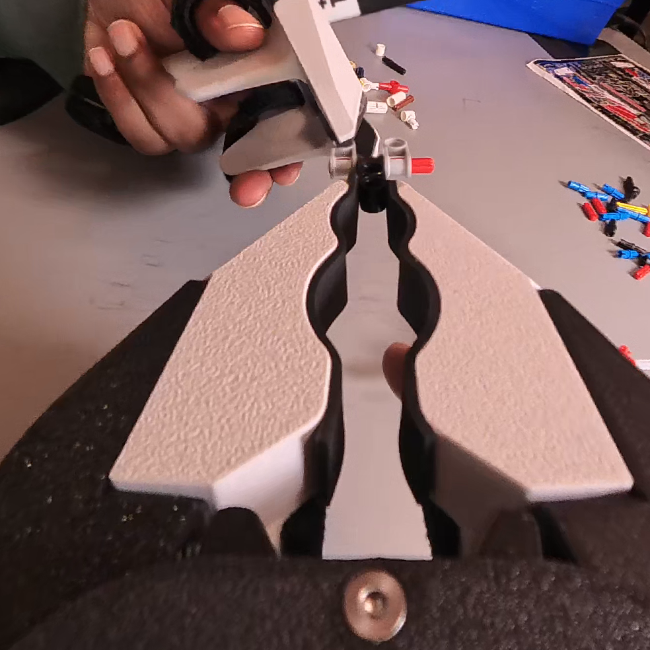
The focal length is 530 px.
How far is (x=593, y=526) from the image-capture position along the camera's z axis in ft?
0.20

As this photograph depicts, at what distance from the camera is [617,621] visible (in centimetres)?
5.2

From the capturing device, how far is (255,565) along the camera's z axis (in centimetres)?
5.8

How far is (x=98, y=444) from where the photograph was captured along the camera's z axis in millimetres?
75

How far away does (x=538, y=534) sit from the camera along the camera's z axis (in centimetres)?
6.1

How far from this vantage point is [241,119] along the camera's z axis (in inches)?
8.75

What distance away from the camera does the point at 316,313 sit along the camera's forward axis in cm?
9.5
